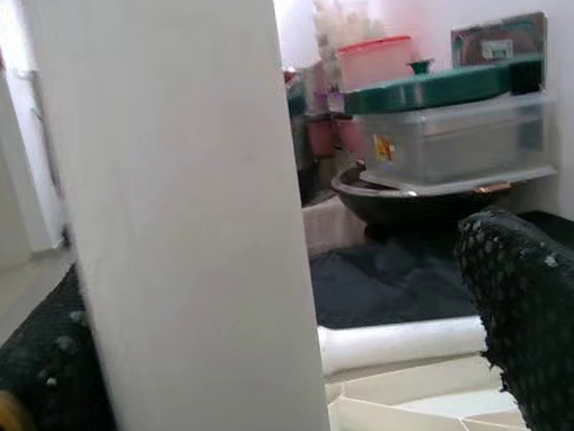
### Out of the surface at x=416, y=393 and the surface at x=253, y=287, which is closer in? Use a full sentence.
Of the surface at x=416, y=393 and the surface at x=253, y=287, the lower depth value goes to the surface at x=253, y=287.

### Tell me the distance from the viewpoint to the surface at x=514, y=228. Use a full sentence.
In this image, the depth of the surface at x=514, y=228 is roughly 8.4 cm.

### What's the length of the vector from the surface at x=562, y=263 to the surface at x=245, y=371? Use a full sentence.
The real-world distance between the surface at x=562, y=263 and the surface at x=245, y=371 is approximately 5.2 cm.

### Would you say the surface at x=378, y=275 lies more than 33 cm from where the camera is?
yes

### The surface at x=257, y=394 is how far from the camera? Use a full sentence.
The distance between the lens and the surface at x=257, y=394 is 6.2 cm.

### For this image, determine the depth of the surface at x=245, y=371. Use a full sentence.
The surface at x=245, y=371 sits 6.1 cm from the camera.

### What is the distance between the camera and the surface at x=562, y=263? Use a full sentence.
From where the picture was taken, the surface at x=562, y=263 is about 7.3 cm away.

